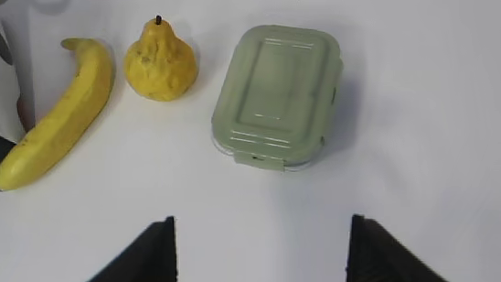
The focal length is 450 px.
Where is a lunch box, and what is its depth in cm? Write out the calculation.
Position in the image: (277, 94)
Edge pixels: (224, 81), (334, 112)
Size in the image = √((334 - 224)² + (112 - 81)²) = 114 px
Real size ≈ 10.7 cm
Depth = focal length · real size / size in the image = 450 · 10.7 / 114 = 42.2 cm
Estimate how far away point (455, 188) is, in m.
0.41
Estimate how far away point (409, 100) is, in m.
0.45
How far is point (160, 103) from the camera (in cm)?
49.1
